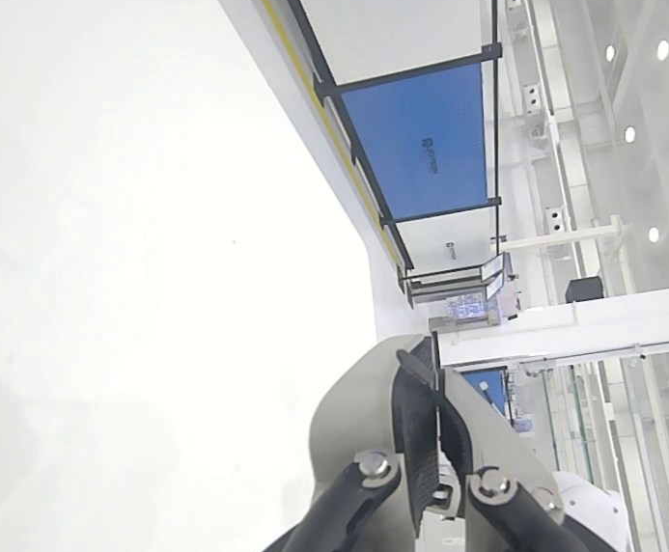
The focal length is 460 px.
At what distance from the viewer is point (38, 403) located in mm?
210

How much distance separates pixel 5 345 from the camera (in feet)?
0.676

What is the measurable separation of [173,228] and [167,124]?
7.1 centimetres

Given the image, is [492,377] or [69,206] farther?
[492,377]

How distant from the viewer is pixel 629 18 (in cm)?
530.2

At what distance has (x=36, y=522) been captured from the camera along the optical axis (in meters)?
0.191

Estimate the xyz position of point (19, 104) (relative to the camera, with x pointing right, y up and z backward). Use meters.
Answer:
(-0.134, 0.071, -0.247)

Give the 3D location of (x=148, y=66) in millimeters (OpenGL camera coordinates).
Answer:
(-111, 126, -342)

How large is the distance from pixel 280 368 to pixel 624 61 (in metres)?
6.989

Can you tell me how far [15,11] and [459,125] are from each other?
9.151 ft

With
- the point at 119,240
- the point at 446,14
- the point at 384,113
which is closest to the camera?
the point at 119,240

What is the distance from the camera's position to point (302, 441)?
42.5 cm

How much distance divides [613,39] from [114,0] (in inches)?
294.17

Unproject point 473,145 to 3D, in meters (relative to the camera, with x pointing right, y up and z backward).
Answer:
(0.907, 0.834, -2.898)

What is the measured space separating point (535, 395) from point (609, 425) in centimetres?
108.4

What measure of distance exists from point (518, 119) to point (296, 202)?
261.68 inches

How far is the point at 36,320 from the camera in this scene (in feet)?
0.728

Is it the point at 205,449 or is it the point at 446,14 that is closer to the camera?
the point at 205,449

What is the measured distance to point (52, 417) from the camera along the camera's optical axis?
0.701ft

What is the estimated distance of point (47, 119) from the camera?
258mm

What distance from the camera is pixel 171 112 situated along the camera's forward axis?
13.92 inches

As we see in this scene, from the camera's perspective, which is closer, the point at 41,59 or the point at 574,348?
the point at 41,59

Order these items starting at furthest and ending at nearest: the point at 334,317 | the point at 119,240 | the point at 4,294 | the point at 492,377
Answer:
the point at 492,377 > the point at 334,317 > the point at 119,240 > the point at 4,294
